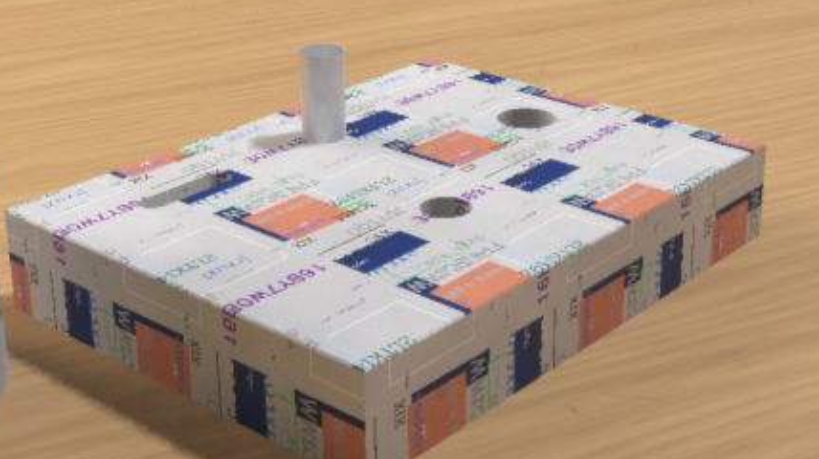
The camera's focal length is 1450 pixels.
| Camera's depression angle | 24 degrees |
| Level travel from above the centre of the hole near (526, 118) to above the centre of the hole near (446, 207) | 6.4 cm |
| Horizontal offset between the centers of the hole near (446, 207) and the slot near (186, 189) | 6.3 cm |
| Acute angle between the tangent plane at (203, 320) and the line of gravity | 0 degrees |
